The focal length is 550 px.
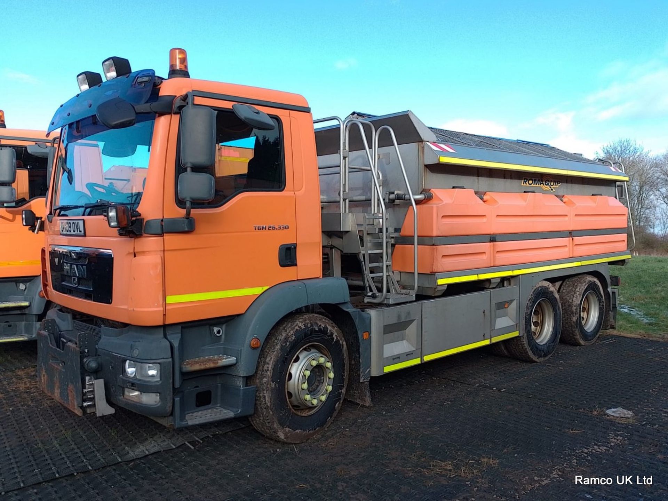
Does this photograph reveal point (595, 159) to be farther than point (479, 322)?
Yes

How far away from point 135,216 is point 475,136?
478cm

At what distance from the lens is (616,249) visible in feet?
27.1

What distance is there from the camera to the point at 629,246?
365 inches

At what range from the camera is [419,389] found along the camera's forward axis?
18.8 ft

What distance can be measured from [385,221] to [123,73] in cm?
246

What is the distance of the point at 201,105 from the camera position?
3.55 m

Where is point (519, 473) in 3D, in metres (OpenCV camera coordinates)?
(1.30, 1.56, 3.83)

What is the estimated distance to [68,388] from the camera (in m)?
3.97

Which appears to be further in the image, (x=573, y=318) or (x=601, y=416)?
(x=573, y=318)

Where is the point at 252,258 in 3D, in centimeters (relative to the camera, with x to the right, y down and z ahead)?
(-60, 6, 407)

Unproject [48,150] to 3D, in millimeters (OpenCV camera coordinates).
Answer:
(-3074, -1075, 5906)

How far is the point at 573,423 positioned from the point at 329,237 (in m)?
2.71

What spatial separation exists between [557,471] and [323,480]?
5.43 feet

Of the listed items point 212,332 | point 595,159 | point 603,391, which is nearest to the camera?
point 212,332

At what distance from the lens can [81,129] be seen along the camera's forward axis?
14.2 ft

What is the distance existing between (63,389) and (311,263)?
2.07 metres

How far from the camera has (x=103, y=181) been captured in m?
4.04

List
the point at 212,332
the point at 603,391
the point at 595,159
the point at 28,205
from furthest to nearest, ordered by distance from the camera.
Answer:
the point at 595,159 → the point at 28,205 → the point at 603,391 → the point at 212,332

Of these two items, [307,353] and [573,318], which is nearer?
[307,353]

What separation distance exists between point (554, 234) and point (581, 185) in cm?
130

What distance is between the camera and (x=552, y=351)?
7141mm

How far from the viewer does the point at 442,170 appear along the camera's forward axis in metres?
5.49
